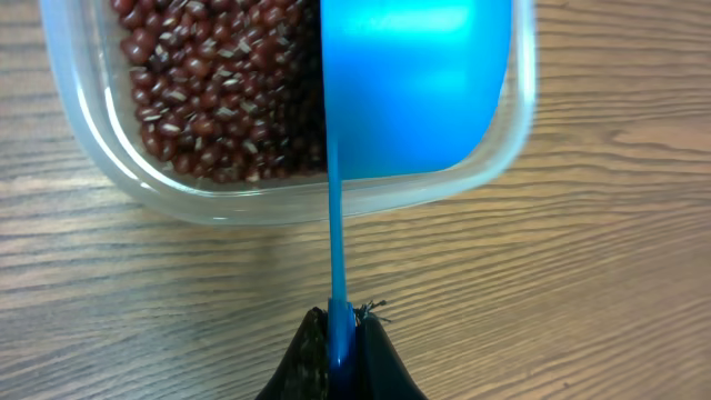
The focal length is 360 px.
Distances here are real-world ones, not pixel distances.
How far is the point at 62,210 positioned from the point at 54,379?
0.07 m

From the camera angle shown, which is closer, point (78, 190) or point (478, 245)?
point (78, 190)

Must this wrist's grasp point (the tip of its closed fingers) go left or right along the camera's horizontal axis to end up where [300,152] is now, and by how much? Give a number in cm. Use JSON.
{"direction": "left", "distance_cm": 2.1}

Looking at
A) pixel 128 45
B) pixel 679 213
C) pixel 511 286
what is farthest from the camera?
pixel 679 213

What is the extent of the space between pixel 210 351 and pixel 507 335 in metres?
0.19

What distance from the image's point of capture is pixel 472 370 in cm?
23.7

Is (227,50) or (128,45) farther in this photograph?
(227,50)

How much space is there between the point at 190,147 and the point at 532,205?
0.22 m

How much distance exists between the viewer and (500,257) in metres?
0.24

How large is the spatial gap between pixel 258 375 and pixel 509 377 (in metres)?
0.17

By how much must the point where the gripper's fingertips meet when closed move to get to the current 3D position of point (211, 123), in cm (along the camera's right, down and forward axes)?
(-5.0, -6.1, 3.4)

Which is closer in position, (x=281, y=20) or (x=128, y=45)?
(x=128, y=45)

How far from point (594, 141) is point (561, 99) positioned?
46mm

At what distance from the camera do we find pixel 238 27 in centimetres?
13.3

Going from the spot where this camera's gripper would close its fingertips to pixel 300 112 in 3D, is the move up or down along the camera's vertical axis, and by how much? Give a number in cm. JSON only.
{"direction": "up", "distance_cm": 7.0}

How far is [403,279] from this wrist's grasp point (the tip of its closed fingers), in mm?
122

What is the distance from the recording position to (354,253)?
19.9 centimetres

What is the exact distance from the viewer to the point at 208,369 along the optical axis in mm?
174

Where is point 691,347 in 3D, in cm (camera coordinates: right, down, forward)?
(31.6, 13.9, 33.4)

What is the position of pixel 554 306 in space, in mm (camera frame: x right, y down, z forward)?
(148, 79, 262)

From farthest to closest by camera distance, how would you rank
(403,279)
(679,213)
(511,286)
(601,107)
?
(679,213), (601,107), (511,286), (403,279)

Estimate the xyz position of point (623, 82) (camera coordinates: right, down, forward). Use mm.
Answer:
(208, -89, 274)

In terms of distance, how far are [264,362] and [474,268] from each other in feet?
0.45

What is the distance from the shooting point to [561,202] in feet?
0.84

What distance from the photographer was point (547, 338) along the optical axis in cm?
26.1

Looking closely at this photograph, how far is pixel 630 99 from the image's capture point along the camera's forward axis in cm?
27.8

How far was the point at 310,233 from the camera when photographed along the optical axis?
189 mm
